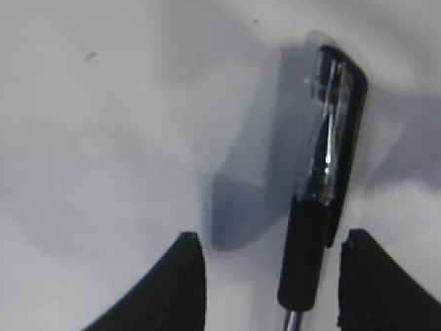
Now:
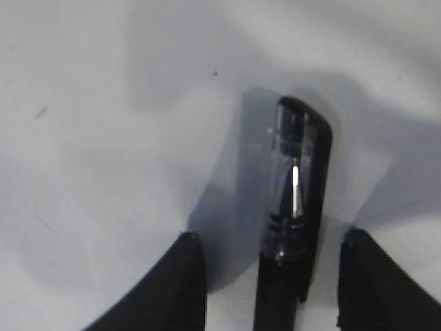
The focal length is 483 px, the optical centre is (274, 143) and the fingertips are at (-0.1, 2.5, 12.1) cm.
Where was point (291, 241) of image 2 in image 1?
[323, 185]
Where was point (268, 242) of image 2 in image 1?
[302, 185]
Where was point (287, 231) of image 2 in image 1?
[321, 175]
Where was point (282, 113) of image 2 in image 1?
[322, 59]
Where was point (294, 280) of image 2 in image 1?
[323, 223]
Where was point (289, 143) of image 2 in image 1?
[328, 89]
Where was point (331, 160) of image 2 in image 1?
[365, 110]
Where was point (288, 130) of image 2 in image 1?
[328, 76]
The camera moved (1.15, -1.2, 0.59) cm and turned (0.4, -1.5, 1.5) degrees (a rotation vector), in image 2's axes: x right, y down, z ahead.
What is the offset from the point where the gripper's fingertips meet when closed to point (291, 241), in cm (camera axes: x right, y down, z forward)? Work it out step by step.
Match in image 1: (323, 185)
Lens distortion: small
Corrected for the turn = (323, 185) rotated by (-0.4, 1.5, -1.5) degrees = (337, 187)
Shift in y = 187 − 241 = -54 px
Pixels from centre = 187 − 143 = 44 px
Depth = (focal length × move down − pixels from centre × move ahead) / shift = (483 × (-1.2) − 44 × 0.59) / (-54) = (-579.6 − 25.96) / (-54) = -605.56 / (-54) = 11.2 cm
Right of the camera = (x − centre x) × depth / focal length = (291 − 274) × 11.2 / 483 = 0.4 cm
Down from the camera = (y − centre y) × depth / focal length = (241 − 143) × 11.2 / 483 = 2.3 cm
Offset = (right, down, depth) − fingertips = (0.4, 2.3, 11.2) − (-0.1, 2.5, 12.1) = (0.5, -0.2, -0.9) cm
Between the fingers? yes
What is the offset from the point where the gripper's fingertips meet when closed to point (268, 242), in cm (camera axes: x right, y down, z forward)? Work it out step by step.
Match in image 1: (302, 185)
Lens distortion: small
Corrected for the turn = (302, 185) rotated by (-0.4, 1.5, -1.5) degrees = (316, 188)
Shift in y = 188 − 242 = -54 px
Pixels from centre = 188 − 143 = 45 px
Depth = (focal length × move down − pixels from centre × move ahead) / shift = (483 × (-1.2) − 45 × 0.59) / (-54) = (-579.6 − 26.55) / (-54) = -606.15 / (-54) = 11.2 cm
Right of the camera = (x − centre x) × depth / focal length = (268 − 274) × 11.2 / 483 = -0.1 cm
Down from the camera = (y − centre y) × depth / focal length = (242 − 143) × 11.2 / 483 = 2.3 cm
Offset = (right, down, depth) − fingertips = (-0.1, 2.3, 11.2) − (-0.1, 2.5, 12.1) = (0.0, -0.2, -0.9) cm
Between the fingers? yes
